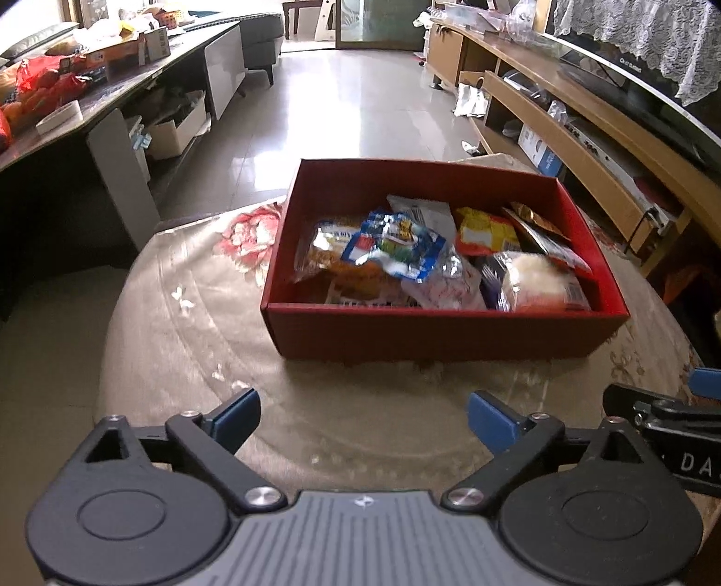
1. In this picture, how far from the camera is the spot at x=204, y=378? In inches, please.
10.0 in.
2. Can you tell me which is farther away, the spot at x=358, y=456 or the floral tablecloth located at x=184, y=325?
The floral tablecloth located at x=184, y=325.
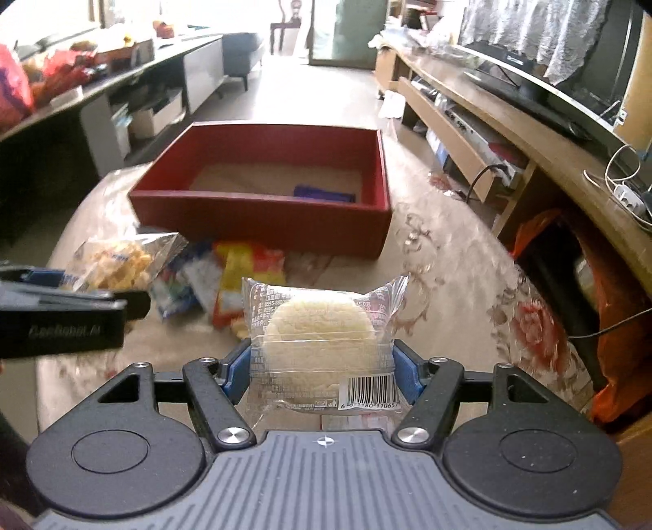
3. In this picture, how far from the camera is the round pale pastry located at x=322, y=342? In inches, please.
4.9 in.
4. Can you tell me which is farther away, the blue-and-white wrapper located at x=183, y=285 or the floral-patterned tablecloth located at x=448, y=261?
The floral-patterned tablecloth.
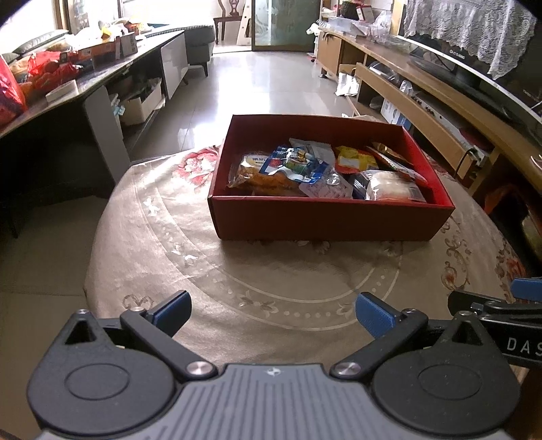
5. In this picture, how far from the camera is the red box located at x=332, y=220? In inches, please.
10.3 in.
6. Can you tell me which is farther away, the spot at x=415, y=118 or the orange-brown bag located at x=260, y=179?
The spot at x=415, y=118.
